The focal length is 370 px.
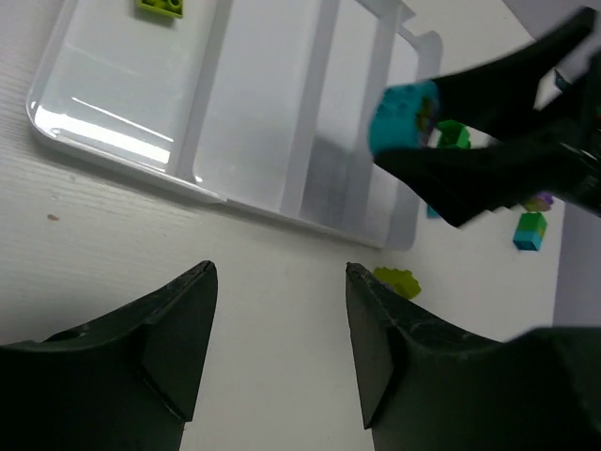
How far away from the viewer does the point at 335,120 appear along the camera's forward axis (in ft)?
1.281

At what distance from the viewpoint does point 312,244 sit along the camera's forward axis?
1.243 ft

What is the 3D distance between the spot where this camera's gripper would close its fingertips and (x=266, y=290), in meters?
0.205

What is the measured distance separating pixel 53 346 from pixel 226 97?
29.0 centimetres

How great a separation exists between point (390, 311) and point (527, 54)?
0.759 ft

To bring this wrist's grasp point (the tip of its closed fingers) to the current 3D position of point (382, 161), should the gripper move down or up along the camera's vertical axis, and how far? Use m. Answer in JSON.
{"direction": "up", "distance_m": 0.065}

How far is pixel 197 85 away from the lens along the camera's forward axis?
304 mm

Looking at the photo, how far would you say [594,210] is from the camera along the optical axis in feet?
0.760

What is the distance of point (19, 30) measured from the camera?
0.783 feet

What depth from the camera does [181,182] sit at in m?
0.264

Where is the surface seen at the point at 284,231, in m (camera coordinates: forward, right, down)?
(0.359, -0.009, 0.002)

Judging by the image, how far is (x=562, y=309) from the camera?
29.47 inches

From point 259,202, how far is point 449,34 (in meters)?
0.390

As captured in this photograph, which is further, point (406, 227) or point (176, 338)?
point (406, 227)

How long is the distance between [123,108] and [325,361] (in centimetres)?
30.5

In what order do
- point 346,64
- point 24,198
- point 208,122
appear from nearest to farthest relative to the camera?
point 24,198
point 208,122
point 346,64

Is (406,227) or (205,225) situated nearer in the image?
(205,225)

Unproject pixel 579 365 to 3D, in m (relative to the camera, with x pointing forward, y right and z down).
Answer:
(0.032, 0.025, 0.012)

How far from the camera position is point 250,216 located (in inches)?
13.32

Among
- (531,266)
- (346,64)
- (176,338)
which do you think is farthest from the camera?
(531,266)

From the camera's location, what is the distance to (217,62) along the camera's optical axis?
297mm

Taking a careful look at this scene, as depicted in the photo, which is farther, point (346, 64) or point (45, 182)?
point (346, 64)

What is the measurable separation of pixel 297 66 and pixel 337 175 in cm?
11.6

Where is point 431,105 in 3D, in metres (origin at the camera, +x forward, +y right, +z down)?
(0.263, 0.099, -0.089)

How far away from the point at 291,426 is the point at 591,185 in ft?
1.066

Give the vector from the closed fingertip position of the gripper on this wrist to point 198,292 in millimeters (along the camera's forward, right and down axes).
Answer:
(-28, -26, 4)

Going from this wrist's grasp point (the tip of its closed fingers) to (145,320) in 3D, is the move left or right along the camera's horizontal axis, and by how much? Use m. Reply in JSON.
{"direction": "left", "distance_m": 0.029}
